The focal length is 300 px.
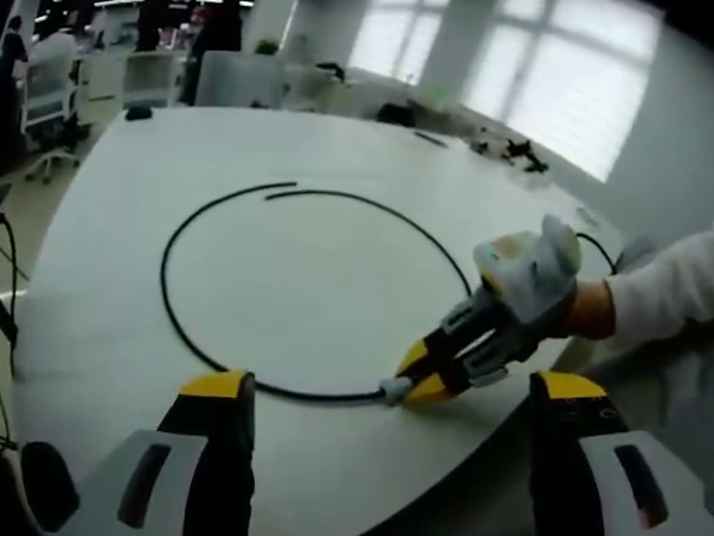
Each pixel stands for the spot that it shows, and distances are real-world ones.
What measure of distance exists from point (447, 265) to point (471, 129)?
210.3 cm

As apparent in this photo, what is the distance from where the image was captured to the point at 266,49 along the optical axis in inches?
100.68

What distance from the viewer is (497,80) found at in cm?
205.1

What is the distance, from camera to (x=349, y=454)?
0.707ft

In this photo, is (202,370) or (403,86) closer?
(202,370)

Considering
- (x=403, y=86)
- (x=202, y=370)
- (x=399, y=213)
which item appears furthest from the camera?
(x=403, y=86)

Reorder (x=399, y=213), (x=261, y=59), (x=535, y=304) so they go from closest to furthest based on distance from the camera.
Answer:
(x=535, y=304), (x=399, y=213), (x=261, y=59)

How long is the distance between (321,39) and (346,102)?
257.0cm

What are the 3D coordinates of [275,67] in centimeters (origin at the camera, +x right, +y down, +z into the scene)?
(-44.3, -98.2, 119.8)

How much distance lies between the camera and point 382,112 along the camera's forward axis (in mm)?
1550

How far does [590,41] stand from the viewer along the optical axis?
4.071 feet

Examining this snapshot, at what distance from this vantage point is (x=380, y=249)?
46.3 cm

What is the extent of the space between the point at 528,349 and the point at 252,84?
152.1 cm

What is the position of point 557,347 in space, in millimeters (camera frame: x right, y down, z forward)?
(308, 133, 374)

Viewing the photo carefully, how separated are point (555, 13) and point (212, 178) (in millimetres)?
2879

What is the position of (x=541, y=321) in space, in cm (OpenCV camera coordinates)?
(14.1, 4.4, 19.5)

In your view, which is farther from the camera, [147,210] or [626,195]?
[626,195]

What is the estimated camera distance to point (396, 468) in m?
0.211

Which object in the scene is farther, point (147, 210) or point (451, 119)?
point (451, 119)

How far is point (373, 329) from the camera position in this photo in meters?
0.334

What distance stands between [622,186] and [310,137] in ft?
7.200

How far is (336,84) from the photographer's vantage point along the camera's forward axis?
2582 mm

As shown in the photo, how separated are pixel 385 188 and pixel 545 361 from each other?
49.8cm
